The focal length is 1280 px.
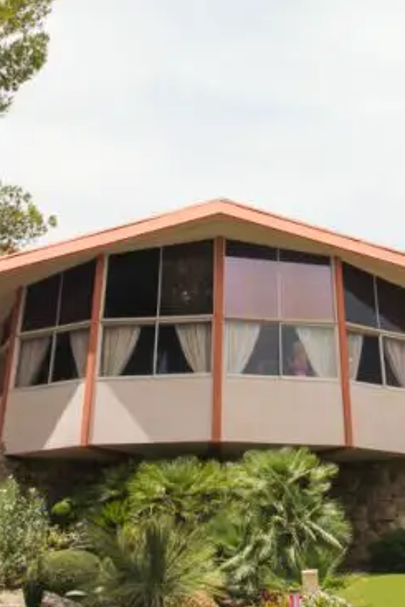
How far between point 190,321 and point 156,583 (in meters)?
5.73

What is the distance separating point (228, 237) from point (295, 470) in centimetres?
507

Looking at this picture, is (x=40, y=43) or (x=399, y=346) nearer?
(x=40, y=43)

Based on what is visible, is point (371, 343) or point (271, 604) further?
point (371, 343)

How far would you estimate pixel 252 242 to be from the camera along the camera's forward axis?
25.8m

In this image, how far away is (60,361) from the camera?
26.1m

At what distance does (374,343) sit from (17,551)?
8026 millimetres

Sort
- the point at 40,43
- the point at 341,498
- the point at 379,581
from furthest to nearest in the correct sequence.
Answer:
the point at 341,498, the point at 379,581, the point at 40,43

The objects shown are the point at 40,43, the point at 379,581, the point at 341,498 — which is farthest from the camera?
the point at 341,498

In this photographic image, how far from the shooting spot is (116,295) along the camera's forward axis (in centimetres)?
2561

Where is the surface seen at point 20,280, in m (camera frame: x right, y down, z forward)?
(-3.80, -0.51, 27.30)

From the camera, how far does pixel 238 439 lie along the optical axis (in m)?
24.3

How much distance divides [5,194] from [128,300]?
663 centimetres

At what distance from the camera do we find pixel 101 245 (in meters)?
25.3

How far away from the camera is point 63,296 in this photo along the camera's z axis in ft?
87.0

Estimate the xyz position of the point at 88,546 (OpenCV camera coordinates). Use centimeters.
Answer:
(-198, 422, 2327)

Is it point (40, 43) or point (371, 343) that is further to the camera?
point (371, 343)

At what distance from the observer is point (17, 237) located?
19.2 metres

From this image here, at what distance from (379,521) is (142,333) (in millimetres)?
6436

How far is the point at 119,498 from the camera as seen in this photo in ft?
79.7

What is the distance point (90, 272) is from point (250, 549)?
22.8 ft

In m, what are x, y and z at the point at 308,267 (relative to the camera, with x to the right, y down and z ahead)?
(2.14, -0.73, 25.86)

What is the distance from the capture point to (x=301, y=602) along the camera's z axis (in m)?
20.0
